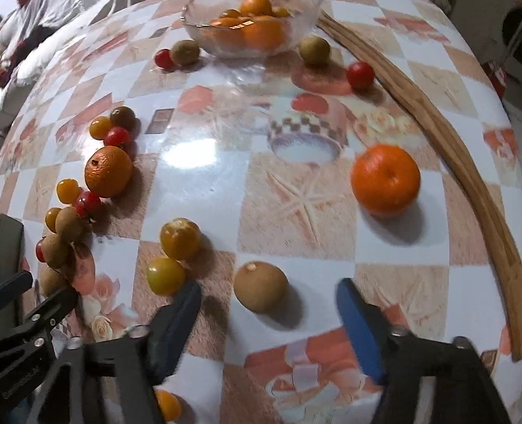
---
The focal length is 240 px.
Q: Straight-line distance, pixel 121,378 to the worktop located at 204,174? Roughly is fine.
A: 123 mm
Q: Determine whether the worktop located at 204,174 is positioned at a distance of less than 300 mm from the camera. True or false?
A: True
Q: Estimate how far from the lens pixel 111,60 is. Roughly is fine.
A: 223 mm
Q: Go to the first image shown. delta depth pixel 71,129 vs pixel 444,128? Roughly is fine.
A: 65 mm
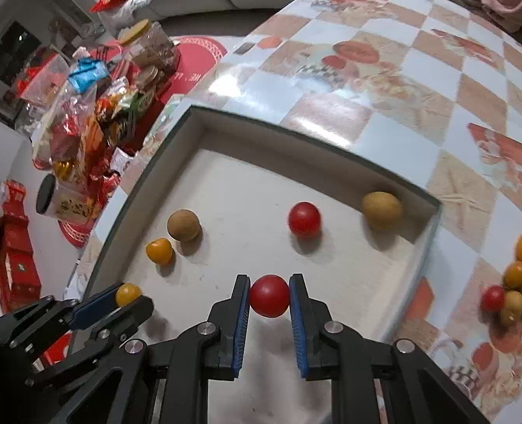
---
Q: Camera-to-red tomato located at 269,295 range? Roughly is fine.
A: 105 mm
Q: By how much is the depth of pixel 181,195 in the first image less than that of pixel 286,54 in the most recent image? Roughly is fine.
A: 78 mm
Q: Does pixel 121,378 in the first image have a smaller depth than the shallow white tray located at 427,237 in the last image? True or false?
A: True
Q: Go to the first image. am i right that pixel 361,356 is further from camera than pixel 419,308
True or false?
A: False
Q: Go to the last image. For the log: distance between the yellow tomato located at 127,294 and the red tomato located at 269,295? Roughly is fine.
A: 110 mm
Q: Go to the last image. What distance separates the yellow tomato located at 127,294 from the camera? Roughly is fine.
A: 147 mm
